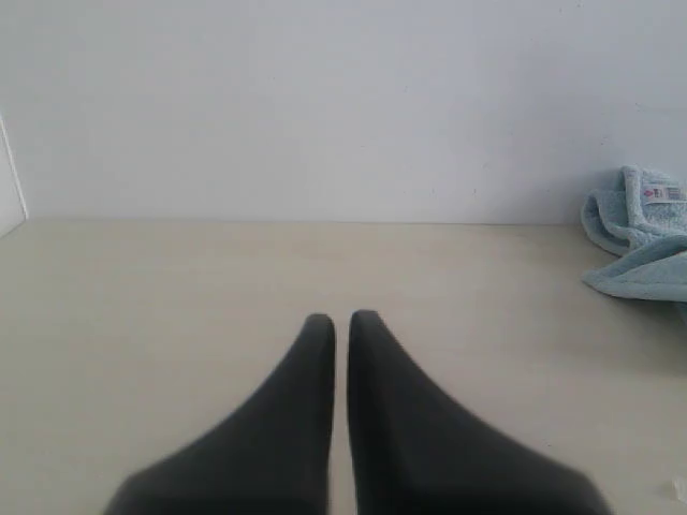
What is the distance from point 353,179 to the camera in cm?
62.3

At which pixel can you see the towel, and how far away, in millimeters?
[639,241], 527 millimeters

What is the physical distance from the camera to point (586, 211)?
61.0 cm

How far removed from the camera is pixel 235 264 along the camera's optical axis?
1.843 feet

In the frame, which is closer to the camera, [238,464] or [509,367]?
[238,464]

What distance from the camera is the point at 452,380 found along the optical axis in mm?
399

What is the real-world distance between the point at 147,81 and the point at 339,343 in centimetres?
55.1

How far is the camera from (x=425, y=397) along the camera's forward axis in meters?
0.08

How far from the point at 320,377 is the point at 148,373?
0.36 metres

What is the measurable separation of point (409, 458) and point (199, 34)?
0.57 m

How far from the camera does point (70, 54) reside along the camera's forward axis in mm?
569

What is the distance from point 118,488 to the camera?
0.31 m

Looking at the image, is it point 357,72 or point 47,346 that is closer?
point 47,346

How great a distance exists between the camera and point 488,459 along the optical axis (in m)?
0.06

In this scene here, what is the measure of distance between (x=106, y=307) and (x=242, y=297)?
0.12 metres

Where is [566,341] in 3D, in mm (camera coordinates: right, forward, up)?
(186, 440, -90)

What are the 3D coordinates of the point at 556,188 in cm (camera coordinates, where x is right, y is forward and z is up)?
(25.0, 61.9, 5.3)
